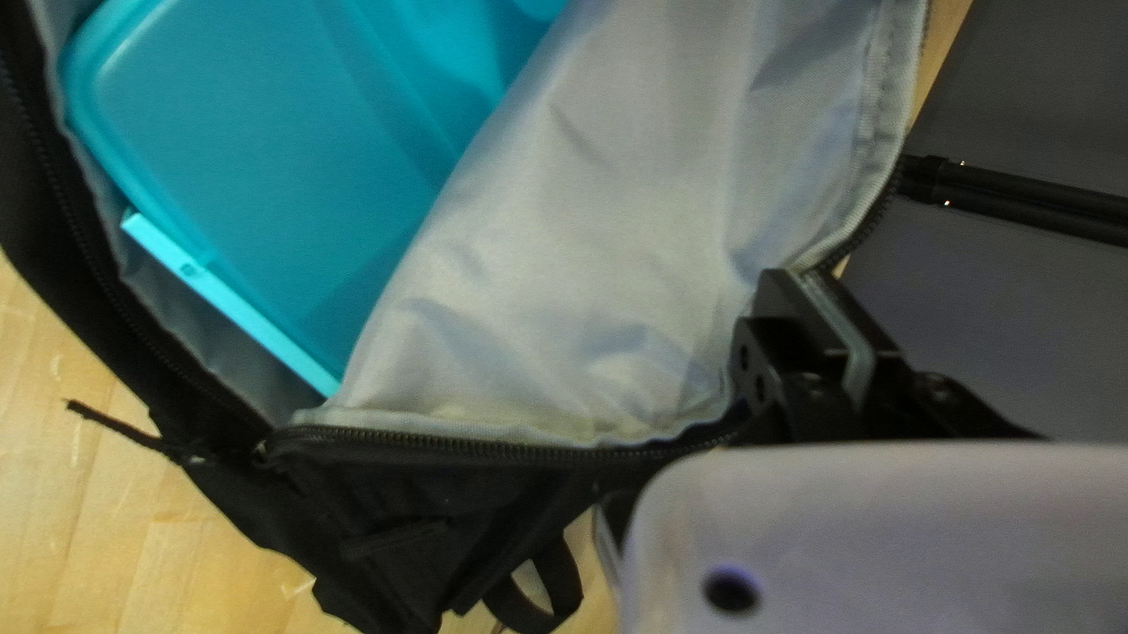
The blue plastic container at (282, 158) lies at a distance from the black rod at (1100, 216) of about 70 centimeters.
